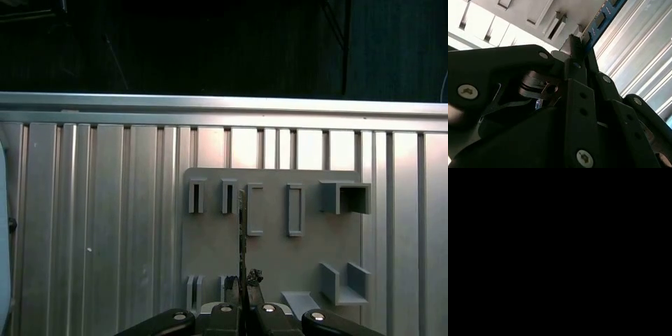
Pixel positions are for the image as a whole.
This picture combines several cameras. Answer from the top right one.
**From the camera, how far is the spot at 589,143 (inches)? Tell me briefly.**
In this image, the depth of the spot at 589,143 is roughly 3.0 in.

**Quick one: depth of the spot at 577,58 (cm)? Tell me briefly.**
The camera is separated from the spot at 577,58 by 13.7 cm.

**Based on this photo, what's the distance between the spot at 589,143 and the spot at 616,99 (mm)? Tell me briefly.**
Straight-line distance, the spot at 589,143 to the spot at 616,99: 49 mm.

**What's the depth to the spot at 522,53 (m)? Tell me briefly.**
The spot at 522,53 appears at a camera distance of 0.110 m.

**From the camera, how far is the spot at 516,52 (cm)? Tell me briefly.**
The spot at 516,52 has a depth from the camera of 10.9 cm.

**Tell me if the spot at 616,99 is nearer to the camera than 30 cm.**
yes

